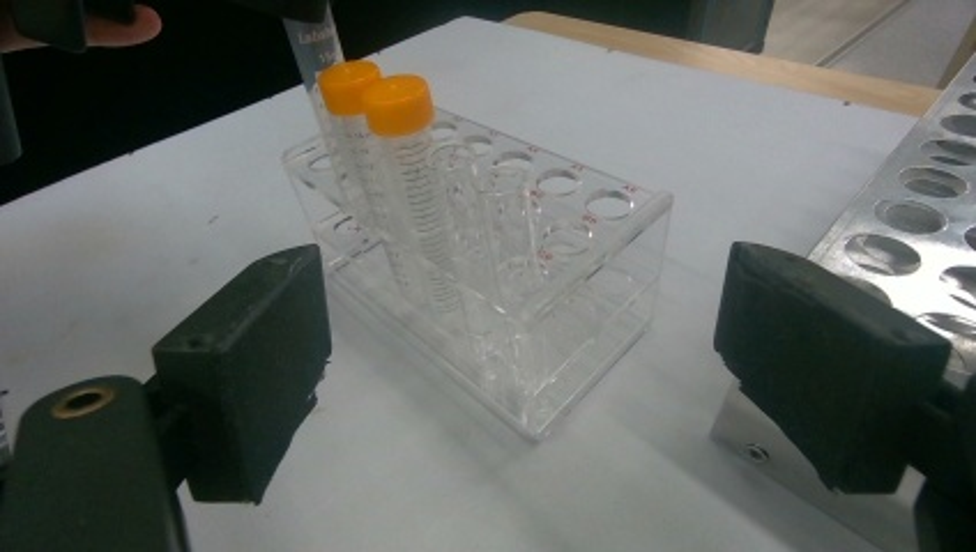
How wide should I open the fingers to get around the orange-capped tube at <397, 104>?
1.9 centimetres.
